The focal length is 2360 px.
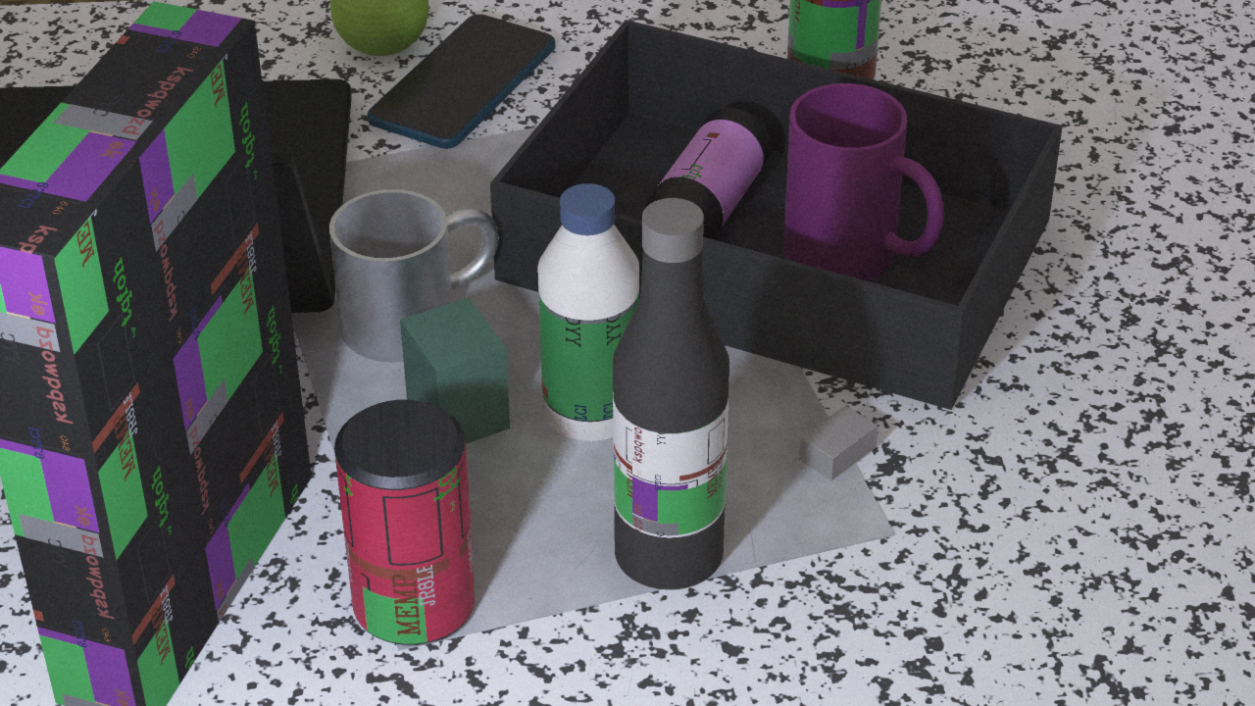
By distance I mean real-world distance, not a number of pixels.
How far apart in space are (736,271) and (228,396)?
33.2 centimetres

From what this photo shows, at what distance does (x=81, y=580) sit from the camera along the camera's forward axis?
1146 millimetres

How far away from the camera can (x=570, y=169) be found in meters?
1.541

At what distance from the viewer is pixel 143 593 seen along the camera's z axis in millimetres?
1164

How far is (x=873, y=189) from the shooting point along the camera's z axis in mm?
1429

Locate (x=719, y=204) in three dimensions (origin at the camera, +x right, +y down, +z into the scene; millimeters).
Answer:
(57, -93, 1479)

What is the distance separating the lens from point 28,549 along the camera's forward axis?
3.754 ft

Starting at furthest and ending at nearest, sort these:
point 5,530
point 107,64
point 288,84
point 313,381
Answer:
point 288,84, point 313,381, point 5,530, point 107,64

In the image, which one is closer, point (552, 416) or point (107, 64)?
point (107, 64)

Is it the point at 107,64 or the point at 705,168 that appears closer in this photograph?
the point at 107,64

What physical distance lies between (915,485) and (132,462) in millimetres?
456

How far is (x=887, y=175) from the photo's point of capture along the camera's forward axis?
1.429m

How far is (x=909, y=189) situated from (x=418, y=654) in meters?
0.499

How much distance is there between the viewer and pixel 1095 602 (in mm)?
1273

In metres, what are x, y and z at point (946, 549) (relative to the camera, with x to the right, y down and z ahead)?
(0.176, 0.108, 1.304)

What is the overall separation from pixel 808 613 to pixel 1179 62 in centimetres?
60.4

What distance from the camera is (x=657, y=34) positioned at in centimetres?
156.4
